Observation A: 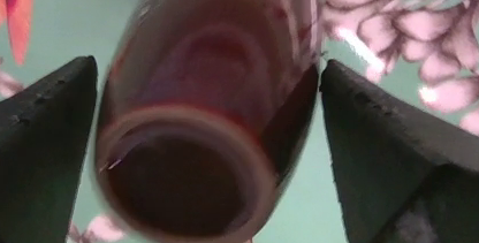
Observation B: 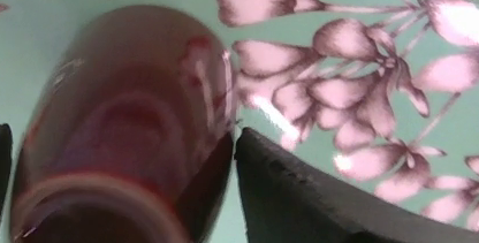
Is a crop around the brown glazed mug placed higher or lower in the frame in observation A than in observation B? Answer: higher
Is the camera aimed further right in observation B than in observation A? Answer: yes
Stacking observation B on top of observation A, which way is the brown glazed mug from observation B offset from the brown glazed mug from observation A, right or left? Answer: left
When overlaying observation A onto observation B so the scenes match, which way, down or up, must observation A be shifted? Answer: down
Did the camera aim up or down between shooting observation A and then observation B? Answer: up
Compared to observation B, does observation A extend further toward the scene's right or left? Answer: left
